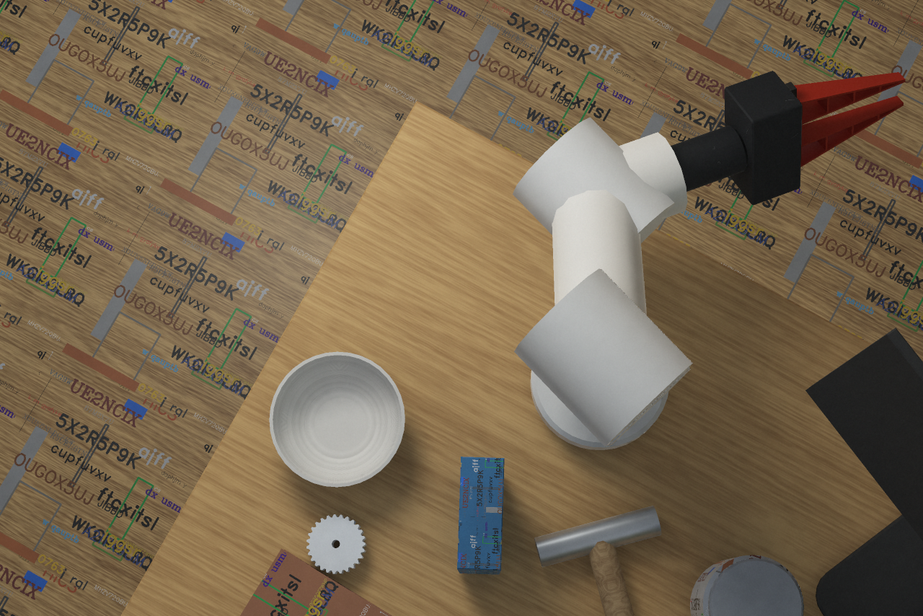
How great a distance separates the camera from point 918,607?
5.338 ft

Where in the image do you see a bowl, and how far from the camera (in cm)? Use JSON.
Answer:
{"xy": [337, 419], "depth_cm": 166.6}

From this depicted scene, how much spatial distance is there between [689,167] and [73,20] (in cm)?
113.5

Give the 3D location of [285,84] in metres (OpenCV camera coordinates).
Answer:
(-0.230, -0.291, 2.395)

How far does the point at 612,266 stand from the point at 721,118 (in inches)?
38.43

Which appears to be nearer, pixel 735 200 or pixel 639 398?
pixel 639 398

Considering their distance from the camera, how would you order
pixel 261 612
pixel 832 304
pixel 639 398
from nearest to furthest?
pixel 639 398
pixel 261 612
pixel 832 304

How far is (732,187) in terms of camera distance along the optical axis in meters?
2.366

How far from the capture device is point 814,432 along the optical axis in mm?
1663

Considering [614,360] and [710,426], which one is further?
[710,426]

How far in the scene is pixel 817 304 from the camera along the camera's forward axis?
2.340 metres

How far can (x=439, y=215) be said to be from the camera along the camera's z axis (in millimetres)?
1700

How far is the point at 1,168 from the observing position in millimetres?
2381

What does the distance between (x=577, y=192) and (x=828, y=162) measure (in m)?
0.934

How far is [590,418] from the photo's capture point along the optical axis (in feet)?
4.603

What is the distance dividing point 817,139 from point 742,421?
263mm

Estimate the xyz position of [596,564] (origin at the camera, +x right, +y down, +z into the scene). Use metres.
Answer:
(0.119, 0.226, 1.624)

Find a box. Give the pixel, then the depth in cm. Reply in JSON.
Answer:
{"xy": [480, 515], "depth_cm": 148.6}

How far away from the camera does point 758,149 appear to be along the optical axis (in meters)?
1.560
